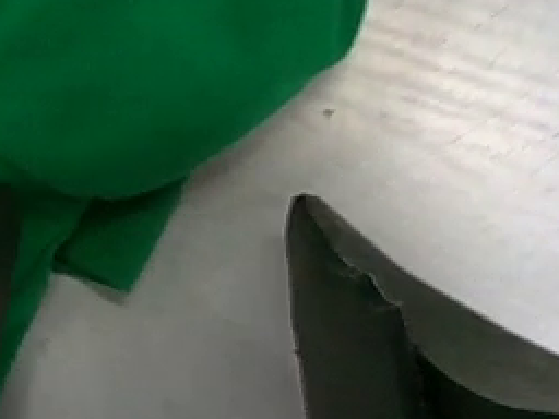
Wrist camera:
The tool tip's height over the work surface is 17 millimeters.
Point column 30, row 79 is 31 millimeters above the work surface.
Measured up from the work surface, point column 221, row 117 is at 27 millimeters.
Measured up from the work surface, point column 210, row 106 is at 28 millimeters.
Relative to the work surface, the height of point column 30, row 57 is 32 millimeters.
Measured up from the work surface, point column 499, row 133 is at 0 millimeters.
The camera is 164 millimeters above the work surface.
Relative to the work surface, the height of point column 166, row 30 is 31 millimeters.
